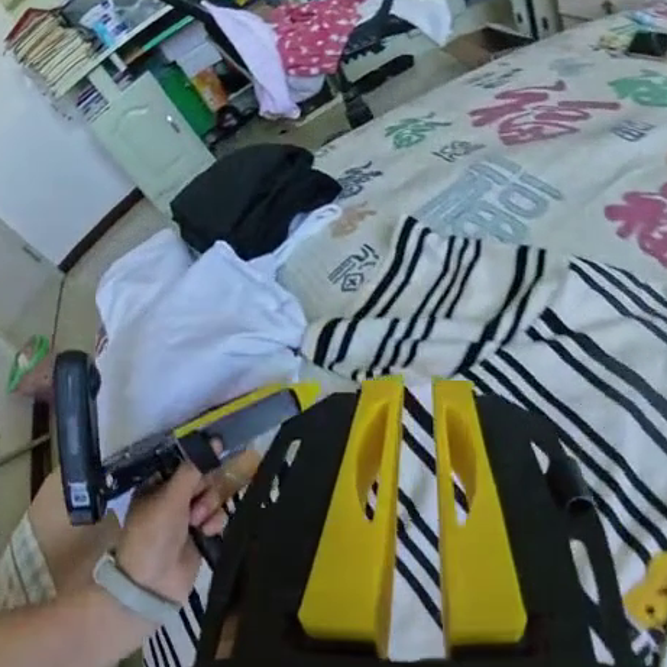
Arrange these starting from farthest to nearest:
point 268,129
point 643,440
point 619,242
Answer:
point 268,129, point 619,242, point 643,440

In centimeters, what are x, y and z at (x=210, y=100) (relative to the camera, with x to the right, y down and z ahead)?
(-71.2, -127.0, 205.2)

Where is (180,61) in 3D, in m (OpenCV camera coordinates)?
(-0.834, -1.384, 1.818)

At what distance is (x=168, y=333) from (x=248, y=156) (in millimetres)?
266

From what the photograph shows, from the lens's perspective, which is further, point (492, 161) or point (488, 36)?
point (488, 36)

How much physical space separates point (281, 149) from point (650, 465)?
50.5cm

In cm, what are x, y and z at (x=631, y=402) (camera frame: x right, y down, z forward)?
(22.1, 4.7, 24.5)

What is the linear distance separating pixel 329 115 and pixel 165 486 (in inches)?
81.82

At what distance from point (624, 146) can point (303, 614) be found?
57.2cm

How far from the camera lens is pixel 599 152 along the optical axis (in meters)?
0.41

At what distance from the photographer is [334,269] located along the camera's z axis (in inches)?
18.86

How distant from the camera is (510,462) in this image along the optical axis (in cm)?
7.8

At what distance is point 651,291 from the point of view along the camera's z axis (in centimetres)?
28.4

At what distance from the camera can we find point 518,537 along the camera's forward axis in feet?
0.20

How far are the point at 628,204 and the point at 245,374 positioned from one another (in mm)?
435

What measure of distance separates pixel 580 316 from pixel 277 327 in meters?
0.28

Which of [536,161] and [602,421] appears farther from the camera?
[536,161]

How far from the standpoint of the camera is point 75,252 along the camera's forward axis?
2.60 metres

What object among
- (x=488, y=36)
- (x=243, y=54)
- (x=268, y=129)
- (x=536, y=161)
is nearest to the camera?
(x=536, y=161)

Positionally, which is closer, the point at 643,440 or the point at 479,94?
the point at 643,440

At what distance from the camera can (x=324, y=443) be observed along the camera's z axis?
9.3 centimetres

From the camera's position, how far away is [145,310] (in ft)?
1.46

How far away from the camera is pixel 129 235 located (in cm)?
232.6
